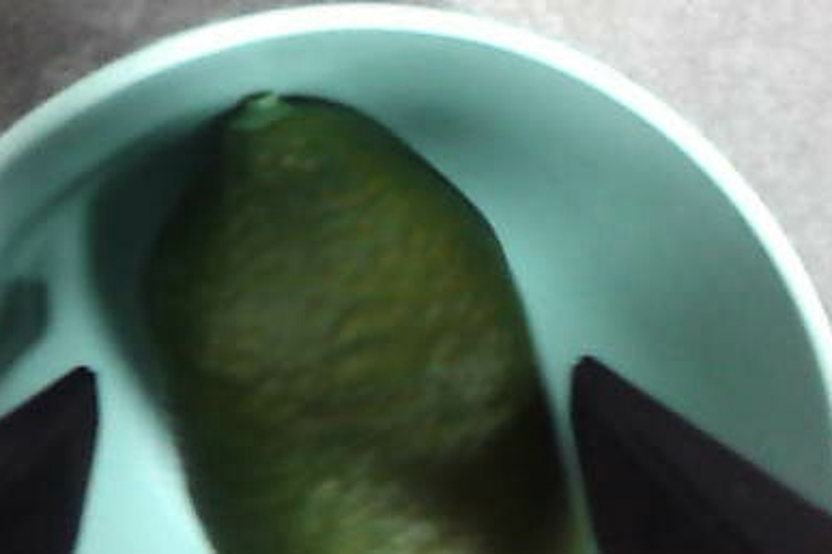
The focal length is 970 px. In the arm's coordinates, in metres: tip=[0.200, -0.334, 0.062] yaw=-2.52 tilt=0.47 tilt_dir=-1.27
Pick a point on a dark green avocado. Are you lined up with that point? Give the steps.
Dark green avocado: pixel (355, 368)
Where the gripper would land: (346, 390)
Offset right in the picture ≈ -0.002 m
Offset up in the picture ≈ 0.005 m
Picture right, in the arm's axes = (cos(yaw), sin(yaw)) = (cos(-2.52), sin(-2.52)) = (-0.813, -0.582)
Picture up, in the arm's axes = (-sin(yaw), cos(yaw)) = (0.582, -0.813)
Move = offset right · picture right + offset up · picture up = -0.002 · (-0.813, -0.582) + 0.005 · (0.582, -0.813) = (0.005, -0.003) m
New position = tip + move = (0.200, -0.334) + (0.005, -0.003) = (0.205, -0.337) m
Length of the move = √(0.005² + (-0.003)²) = 0.006 m
Lined up (within 0.02 m)? 0.006 < 0.02, so yes
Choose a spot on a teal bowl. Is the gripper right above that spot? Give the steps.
Teal bowl: pixel (678, 220)
Where the gripper would land: (346, 390)
Offset right in the picture ≈ 0.042 m
Offset up in the picture ≈ 0.021 m
Picture right, in the arm's axes = (cos(yaw), sin(yaw)) = (cos(-2.52), sin(-2.52)) = (-0.813, -0.582)
Picture up, in the arm's axes = (-sin(yaw), cos(yaw)) = (0.582, -0.813)
Move = offset right · picture right + offset up · picture up = 0.042 · (-0.813, -0.582) + 0.021 · (0.582, -0.813) = (-0.022, -0.042) m
New position = tip + move = (0.200, -0.334) + (-0.022, -0.042) = (0.178, -0.376) m
Length of the move = √((-0.022)² + (-0.042)²) = 0.047 m
Lined up (within 0.02 m)? 0.047 ≥ 0.02, so no
